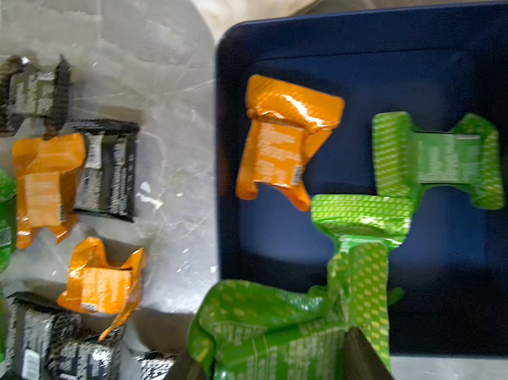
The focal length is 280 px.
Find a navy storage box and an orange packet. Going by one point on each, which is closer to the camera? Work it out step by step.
Navy storage box: at (439, 63), depth ≈ 21.0 cm
Orange packet: at (47, 162), depth ≈ 23.7 cm
Compare the depths: 21.0 < 23.7
Closer to the camera: navy storage box
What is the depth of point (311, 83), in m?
0.220
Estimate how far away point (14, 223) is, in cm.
24.3
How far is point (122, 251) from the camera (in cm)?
24.0
